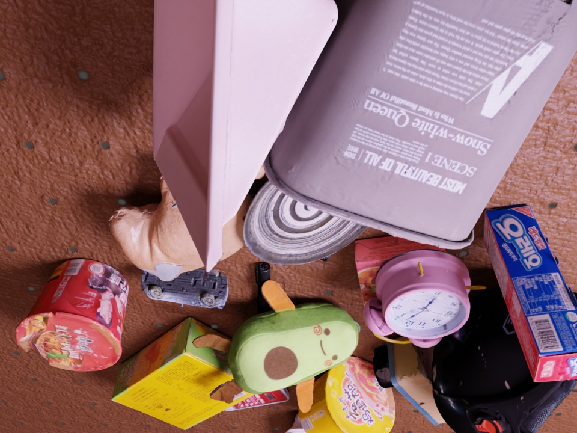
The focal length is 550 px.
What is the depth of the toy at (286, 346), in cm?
79.9
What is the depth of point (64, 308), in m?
0.711
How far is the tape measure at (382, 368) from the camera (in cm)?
88.9
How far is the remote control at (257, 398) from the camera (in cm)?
100.5
